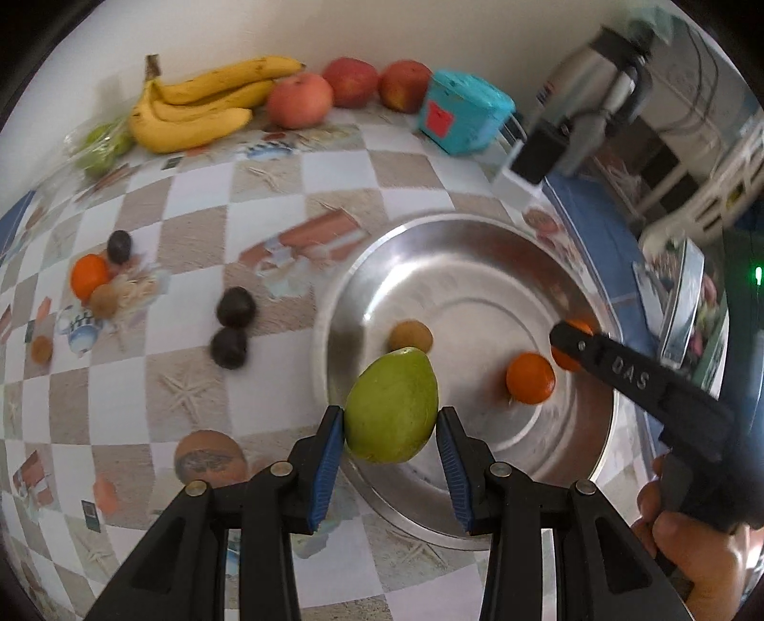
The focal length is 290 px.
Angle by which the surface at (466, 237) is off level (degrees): 57
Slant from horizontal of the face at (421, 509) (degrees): 61
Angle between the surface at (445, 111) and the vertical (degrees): 4
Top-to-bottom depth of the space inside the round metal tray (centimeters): 3.2
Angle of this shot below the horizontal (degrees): 64
